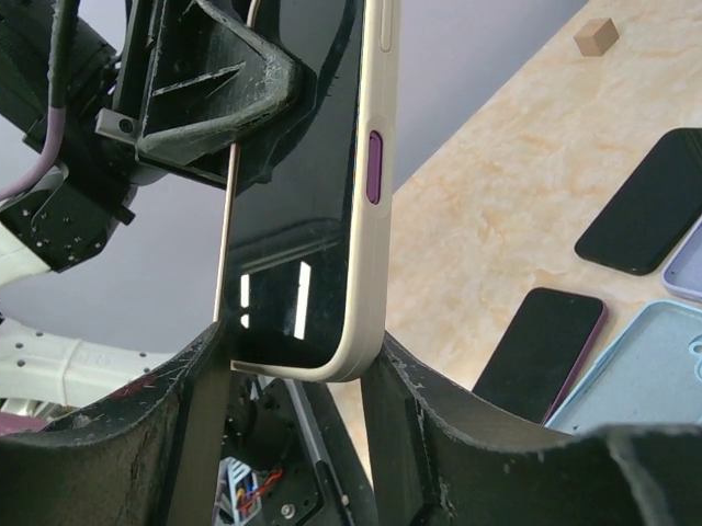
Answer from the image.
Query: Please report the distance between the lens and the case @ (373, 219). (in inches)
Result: It's about 4.5 in away.
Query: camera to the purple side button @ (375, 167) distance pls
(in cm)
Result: Estimated at 11.6 cm.
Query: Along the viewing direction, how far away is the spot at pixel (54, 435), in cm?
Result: 6.0 cm.
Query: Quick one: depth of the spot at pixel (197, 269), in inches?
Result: Roughly 29.0 in.
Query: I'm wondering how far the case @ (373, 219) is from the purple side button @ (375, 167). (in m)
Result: I get 0.013 m.
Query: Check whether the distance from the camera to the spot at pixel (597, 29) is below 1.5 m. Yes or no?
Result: yes
